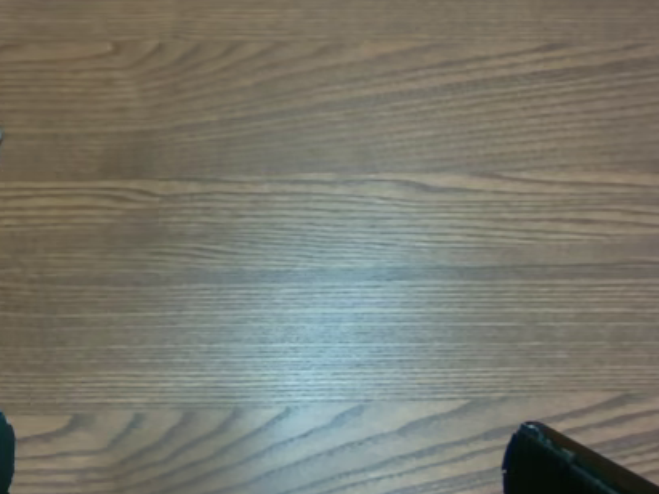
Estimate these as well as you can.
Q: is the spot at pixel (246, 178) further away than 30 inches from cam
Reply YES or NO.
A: NO
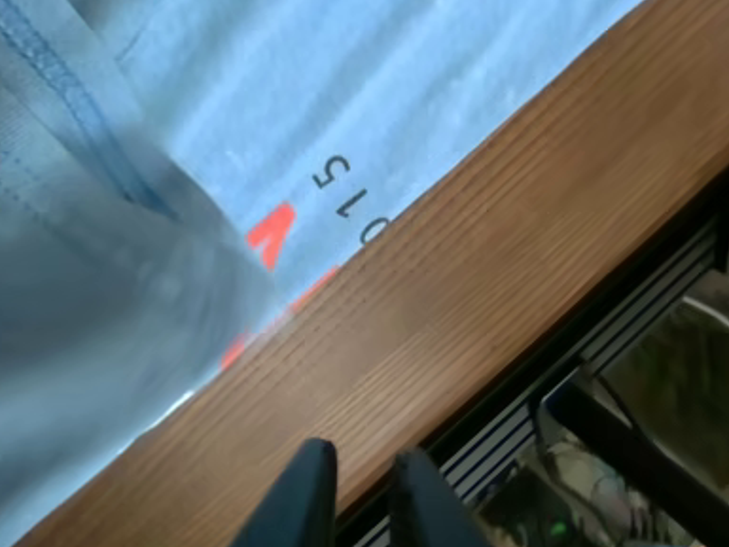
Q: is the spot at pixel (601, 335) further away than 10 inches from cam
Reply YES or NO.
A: YES
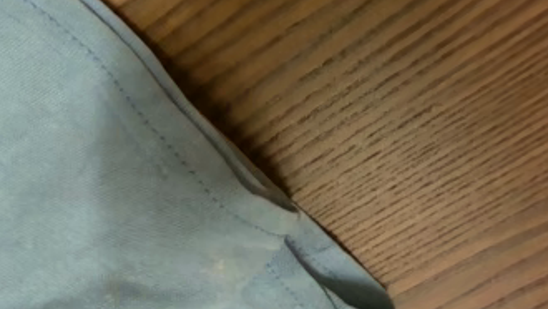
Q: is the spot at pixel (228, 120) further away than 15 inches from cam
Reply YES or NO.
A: NO
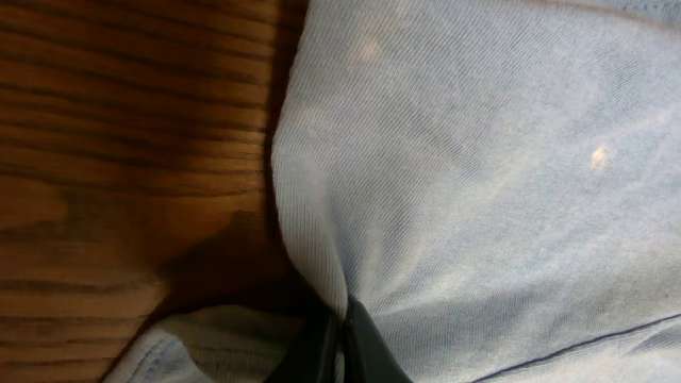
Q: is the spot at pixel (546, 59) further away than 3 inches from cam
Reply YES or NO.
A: YES
